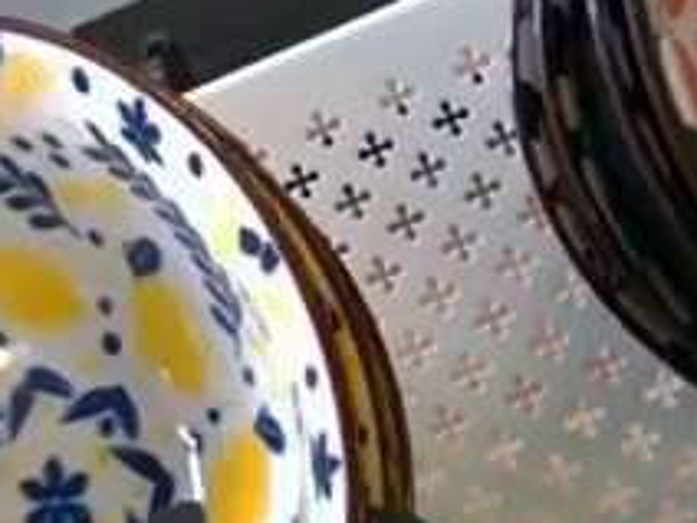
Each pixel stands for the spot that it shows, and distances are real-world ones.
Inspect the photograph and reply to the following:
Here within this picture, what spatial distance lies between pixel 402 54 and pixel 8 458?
11.3 cm

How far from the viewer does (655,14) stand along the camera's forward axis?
5.14 inches

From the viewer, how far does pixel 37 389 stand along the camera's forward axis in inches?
6.58

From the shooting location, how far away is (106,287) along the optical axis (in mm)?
159

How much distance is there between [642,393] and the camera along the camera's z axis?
20.8 centimetres

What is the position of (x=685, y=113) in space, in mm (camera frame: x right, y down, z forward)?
(38, -16, 129)

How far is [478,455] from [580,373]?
25 millimetres

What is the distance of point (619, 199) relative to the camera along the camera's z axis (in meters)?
0.14

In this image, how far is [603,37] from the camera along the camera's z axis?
0.447 feet

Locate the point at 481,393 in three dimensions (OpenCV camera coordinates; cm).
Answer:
(2.5, 2.6, 20.9)

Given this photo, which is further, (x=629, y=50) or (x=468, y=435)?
(x=468, y=435)

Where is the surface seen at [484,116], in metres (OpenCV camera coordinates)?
(0.026, -0.028, 0.220)

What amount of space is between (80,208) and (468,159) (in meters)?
0.09

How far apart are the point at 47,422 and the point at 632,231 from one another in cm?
9.3

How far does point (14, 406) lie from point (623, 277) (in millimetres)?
95

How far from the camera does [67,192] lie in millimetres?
149

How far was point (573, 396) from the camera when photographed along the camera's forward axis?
0.21m

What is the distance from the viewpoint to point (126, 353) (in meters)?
0.16
